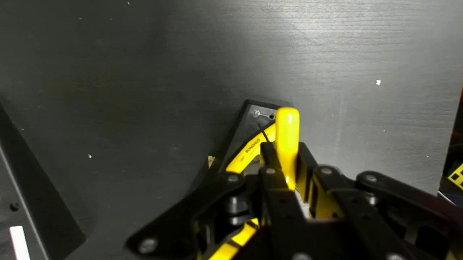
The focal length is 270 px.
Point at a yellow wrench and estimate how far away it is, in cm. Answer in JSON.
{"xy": [287, 133], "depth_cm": 15.1}
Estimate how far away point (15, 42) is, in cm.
26.4
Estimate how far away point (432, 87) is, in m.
0.287
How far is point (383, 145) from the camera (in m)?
0.308
